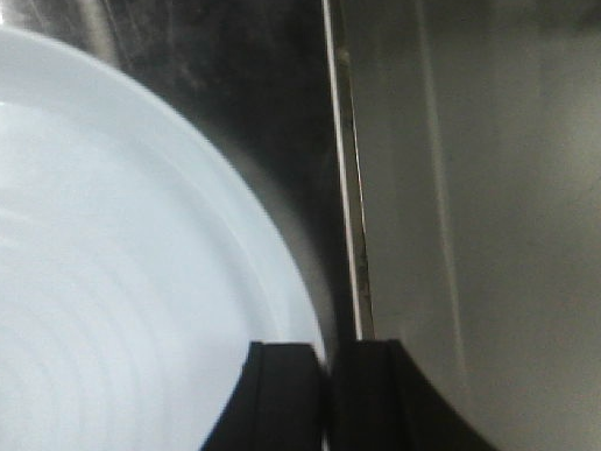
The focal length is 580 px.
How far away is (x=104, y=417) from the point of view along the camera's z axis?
0.15 metres

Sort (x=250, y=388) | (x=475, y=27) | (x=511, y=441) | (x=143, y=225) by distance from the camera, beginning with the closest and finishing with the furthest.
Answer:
(x=250, y=388) → (x=143, y=225) → (x=475, y=27) → (x=511, y=441)

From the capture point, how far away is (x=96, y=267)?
5.77 inches

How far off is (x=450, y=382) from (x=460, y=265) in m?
0.20

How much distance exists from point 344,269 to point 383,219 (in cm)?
80.3

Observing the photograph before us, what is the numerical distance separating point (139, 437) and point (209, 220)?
0.06 metres

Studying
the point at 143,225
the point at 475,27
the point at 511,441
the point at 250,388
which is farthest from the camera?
the point at 511,441

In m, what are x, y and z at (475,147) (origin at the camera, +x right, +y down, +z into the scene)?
(0.270, -0.120, 0.891)

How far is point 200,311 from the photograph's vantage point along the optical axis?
144 millimetres

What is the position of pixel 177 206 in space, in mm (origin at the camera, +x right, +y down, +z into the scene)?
(-30, -5, 144)

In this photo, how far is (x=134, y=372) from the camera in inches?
5.75

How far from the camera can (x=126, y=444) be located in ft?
0.48

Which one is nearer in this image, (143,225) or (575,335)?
(143,225)

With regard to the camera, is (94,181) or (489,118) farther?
(489,118)

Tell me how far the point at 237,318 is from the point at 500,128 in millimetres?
825

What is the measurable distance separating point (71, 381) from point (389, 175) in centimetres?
80.5

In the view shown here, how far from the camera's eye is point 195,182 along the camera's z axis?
143 mm

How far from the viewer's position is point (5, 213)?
0.490 ft

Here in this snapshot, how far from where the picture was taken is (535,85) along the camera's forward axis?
2.853 ft

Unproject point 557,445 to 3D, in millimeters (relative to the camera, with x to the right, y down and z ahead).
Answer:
(401, 345, 904)

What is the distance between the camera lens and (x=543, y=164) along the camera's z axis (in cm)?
88.5

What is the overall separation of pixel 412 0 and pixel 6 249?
883 mm

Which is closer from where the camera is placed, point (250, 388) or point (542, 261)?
point (250, 388)
